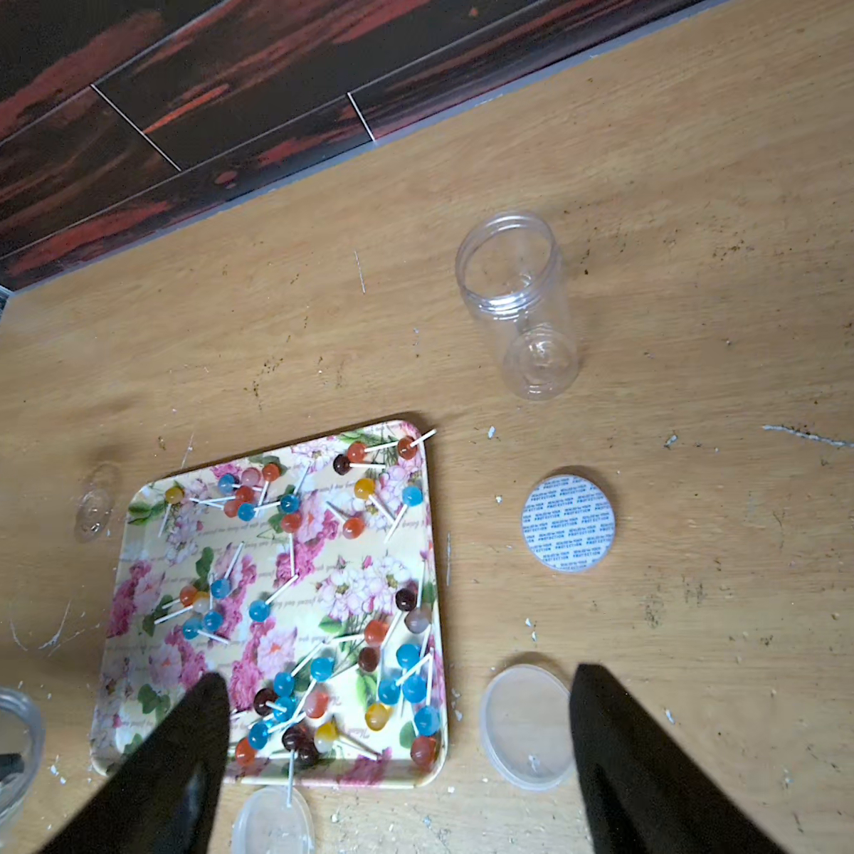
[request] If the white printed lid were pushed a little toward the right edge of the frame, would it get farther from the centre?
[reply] Yes
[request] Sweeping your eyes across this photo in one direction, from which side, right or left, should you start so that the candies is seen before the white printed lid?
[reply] Left
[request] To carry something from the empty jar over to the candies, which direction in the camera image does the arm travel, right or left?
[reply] Left
